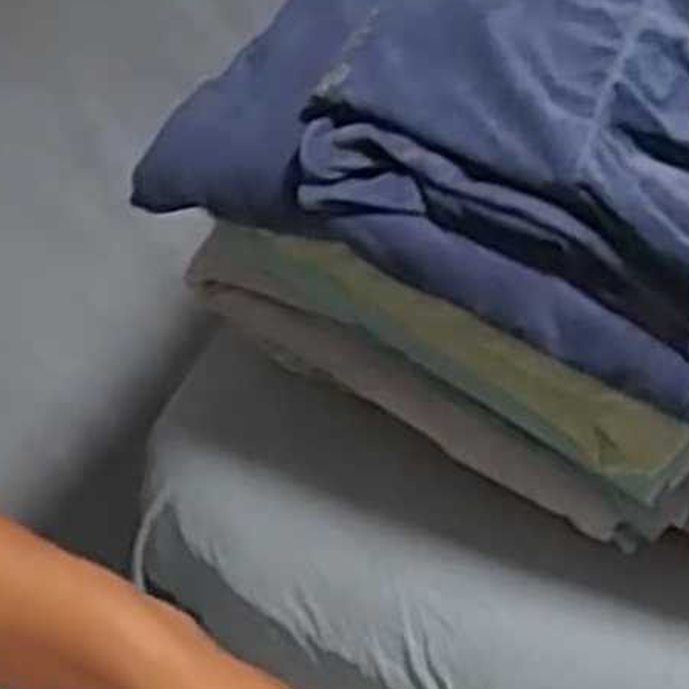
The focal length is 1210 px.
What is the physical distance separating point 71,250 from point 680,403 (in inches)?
47.72

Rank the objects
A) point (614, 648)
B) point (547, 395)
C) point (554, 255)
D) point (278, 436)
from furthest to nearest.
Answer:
point (278, 436) > point (614, 648) > point (547, 395) > point (554, 255)

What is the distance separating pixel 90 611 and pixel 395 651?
62.7cm

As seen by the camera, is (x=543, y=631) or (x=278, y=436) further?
(x=278, y=436)

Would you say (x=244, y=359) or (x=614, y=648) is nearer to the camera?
(x=614, y=648)

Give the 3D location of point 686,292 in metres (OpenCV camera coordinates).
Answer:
(0.220, -0.034, 0.761)

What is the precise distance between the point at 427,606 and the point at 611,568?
0.514 feet

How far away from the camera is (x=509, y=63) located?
0.81 m

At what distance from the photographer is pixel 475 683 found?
99.7 centimetres

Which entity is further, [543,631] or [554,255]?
[543,631]

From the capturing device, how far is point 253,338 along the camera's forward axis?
1107 millimetres

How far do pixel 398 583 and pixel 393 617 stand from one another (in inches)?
1.11

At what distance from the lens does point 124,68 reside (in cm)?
221.5

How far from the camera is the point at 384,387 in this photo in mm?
1059

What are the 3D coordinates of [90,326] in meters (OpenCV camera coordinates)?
(-0.360, -0.027, 1.771)

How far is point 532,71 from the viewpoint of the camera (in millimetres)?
803

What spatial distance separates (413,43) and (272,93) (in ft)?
0.38

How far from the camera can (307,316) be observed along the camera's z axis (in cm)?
105.1

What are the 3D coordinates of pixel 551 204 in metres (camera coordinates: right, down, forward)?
(0.133, -0.091, 0.773)

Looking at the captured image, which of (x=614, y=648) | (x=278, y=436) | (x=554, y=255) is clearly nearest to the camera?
(x=554, y=255)

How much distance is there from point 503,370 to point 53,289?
1.05 metres

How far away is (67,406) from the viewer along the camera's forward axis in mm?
1743

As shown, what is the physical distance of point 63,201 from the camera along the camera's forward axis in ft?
6.08
